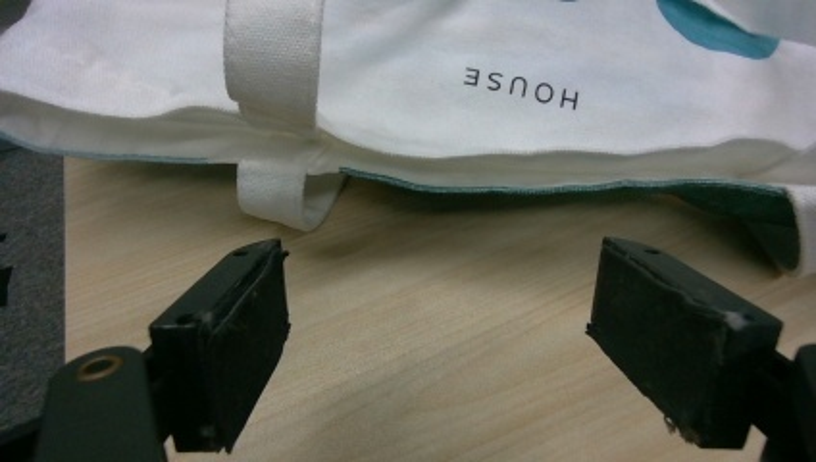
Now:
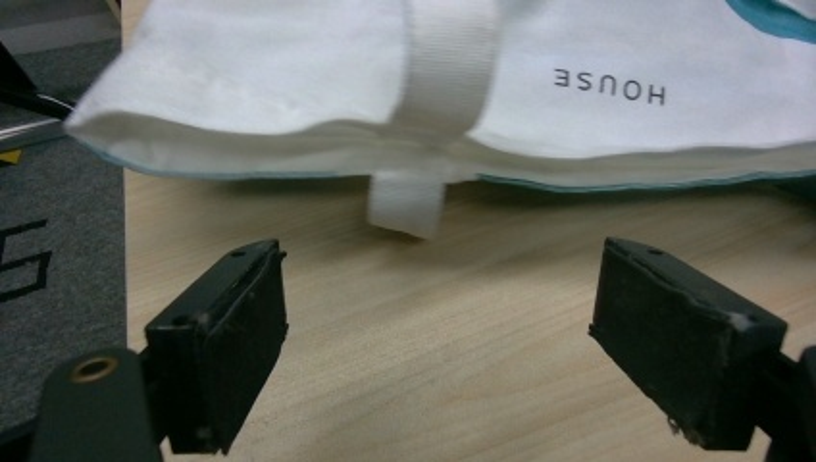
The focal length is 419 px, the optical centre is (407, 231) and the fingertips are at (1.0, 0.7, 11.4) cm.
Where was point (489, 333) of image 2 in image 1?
[447, 341]
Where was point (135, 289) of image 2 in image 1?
[76, 311]
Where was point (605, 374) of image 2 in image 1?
[562, 377]
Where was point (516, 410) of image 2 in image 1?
[475, 419]
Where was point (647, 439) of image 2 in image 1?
[604, 442]
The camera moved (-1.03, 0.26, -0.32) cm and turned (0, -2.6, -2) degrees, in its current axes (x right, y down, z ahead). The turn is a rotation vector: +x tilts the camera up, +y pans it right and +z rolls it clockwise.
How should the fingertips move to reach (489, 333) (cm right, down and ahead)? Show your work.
Match in image 1: (447, 341)
Lens distortion: small
With the camera's turn undone = (447, 341) rotated by (0, 2.6, 2) degrees = (462, 343)
Disparity in x = 462 - 489 = -27 px
Pixels from centre = 462 - 407 = 55 px
Depth = (focal length · move right - pixels from centre · move ahead) / disparity = (419 · (-1.03) - 55 · (-0.32)) / (-27) = (-431.57 - (-17.6)) / (-27) = -413.97 / (-27) = 15.3 cm
Right of the camera = (x - centre x) · depth / focal length = (489 - 407) · 15.3 / 419 = 3.0 cm
Down from the camera = (y - centre y) · depth / focal length = (333 - 231) · 15.3 / 419 = 3.7 cm
Offset = (right, down, depth) - fingertips = (3.0, 3.7, 15.3) - (1.0, 0.7, 11.4) = (2.0, 3.0, 3.9) cm
Between the fingers? no
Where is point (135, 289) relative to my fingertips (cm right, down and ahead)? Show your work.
Match in image 1: (76, 311)
Lens distortion: small
With the camera's turn undone = (76, 311) rotated by (0, 2.6, 2) degrees = (103, 297)
Disparity in x = 103 - 135 = -32 px
Pixels from centre = 103 - 407 = -304 px
Depth = (focal length · move right - pixels from centre · move ahead) / disparity = (419 · (-1.03) - (-304) · (-0.32)) / (-32) = (-431.57 - 97.28) / (-32) = -528.85 / (-32) = 16.5 cm
Right of the camera = (x - centre x) · depth / focal length = (135 - 407) · 16.5 / 419 = -10.7 cm
Down from the camera = (y - centre y) · depth / focal length = (289 - 231) · 16.5 / 419 = 2.3 cm
Offset = (right, down, depth) - fingertips = (-10.7, 2.3, 16.5) - (1.0, 0.7, 11.4) = (-11.7, 1.6, 5.1) cm
Between the fingers? no
